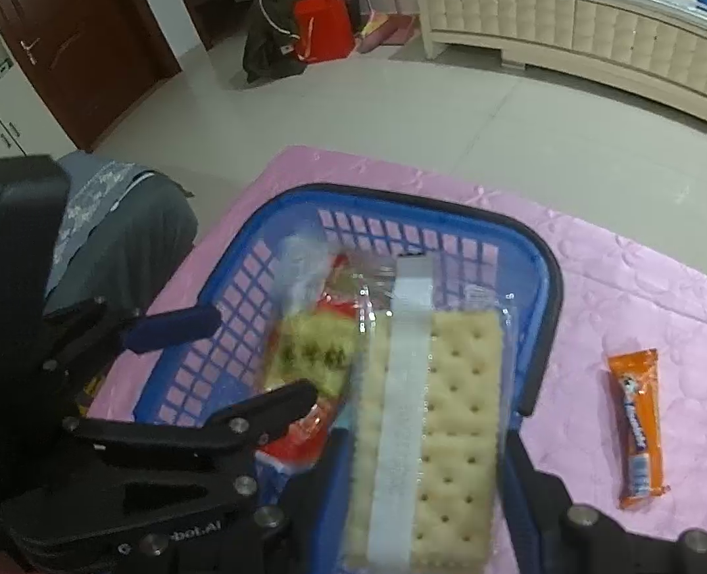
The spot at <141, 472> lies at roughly 10 cm from the camera.
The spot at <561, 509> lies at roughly 7 cm from the camera.
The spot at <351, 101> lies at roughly 136 cm from the camera.
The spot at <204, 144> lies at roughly 151 cm from the camera.
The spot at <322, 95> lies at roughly 145 cm from the camera.
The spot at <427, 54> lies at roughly 142 cm from the camera.
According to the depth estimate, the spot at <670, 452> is 20 cm from the camera.
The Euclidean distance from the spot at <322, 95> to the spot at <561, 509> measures 161 cm.
